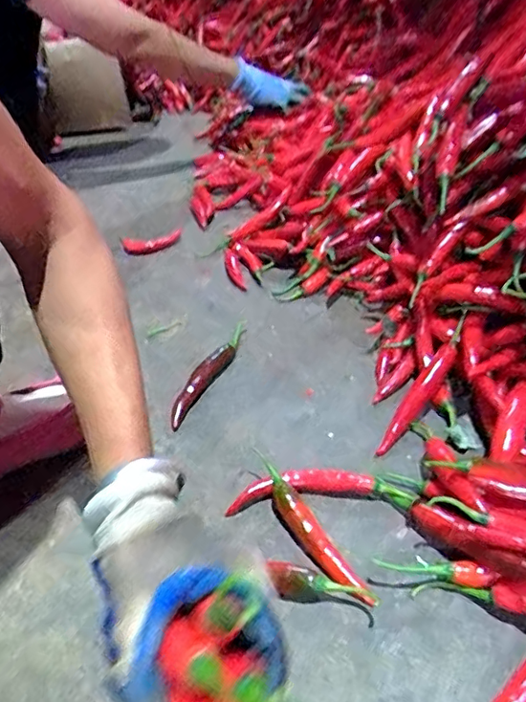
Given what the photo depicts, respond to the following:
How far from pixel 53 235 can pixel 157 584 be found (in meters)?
0.232

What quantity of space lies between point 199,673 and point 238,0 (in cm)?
163.8

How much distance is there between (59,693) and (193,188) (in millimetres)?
791

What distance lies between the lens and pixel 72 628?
38.5cm

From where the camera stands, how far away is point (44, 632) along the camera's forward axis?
0.385 metres

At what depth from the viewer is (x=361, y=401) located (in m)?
0.528

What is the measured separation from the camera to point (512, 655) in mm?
339

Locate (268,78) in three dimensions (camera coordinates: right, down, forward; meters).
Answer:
(0.011, -0.562, 1.112)

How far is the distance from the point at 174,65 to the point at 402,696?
160.3 cm

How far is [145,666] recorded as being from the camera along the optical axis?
0.240m

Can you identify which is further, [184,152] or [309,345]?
[184,152]

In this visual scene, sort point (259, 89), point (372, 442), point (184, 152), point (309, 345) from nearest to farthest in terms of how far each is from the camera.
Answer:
point (372, 442)
point (309, 345)
point (259, 89)
point (184, 152)

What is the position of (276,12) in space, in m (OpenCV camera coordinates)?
(0.033, -0.807, 1.285)

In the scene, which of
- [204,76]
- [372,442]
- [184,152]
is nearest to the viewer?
[372,442]

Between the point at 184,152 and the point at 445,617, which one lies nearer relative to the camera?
the point at 445,617

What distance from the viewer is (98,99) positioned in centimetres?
129.8

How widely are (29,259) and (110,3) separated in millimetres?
754

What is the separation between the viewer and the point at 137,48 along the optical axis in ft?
2.954

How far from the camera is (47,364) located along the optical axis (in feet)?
1.999

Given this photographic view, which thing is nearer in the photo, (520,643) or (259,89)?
(520,643)

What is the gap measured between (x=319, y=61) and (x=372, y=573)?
3.450 feet

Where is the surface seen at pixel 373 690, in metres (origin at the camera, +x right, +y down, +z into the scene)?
(0.069, 0.211, 0.334)

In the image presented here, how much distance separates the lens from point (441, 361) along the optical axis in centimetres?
52.2
